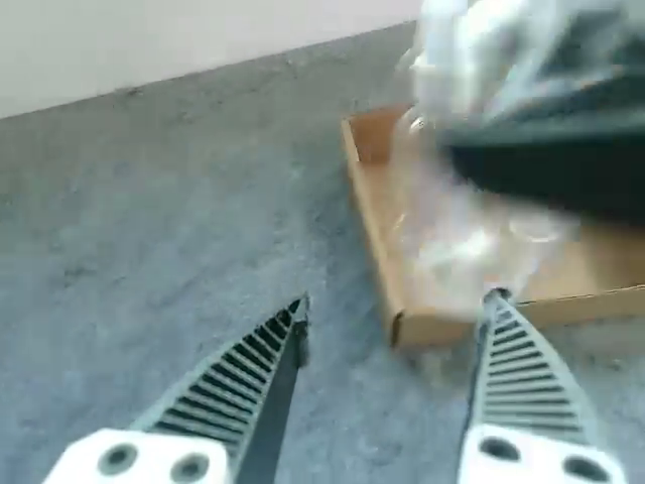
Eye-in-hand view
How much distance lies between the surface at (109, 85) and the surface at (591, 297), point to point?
approx 41.1 cm
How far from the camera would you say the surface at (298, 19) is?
I'd say 41.3 cm.
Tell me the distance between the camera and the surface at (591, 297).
Close to 23.1 cm.
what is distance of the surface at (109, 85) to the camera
41.2 cm.
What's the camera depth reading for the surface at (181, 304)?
Around 27.0 cm.
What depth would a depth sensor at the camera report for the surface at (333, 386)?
Maybe 23.5 cm.
